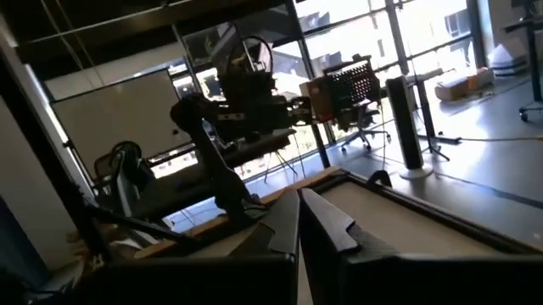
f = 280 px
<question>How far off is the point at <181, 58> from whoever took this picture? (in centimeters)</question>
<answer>roughly 354.4 cm</answer>
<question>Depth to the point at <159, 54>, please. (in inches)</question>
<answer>roughly 137.0 in</answer>
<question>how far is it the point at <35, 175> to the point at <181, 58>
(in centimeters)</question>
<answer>roughly 212.5 cm</answer>
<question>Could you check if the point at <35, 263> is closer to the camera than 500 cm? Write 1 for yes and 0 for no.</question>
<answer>1</answer>
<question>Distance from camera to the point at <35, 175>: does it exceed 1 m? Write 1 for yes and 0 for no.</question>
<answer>1</answer>
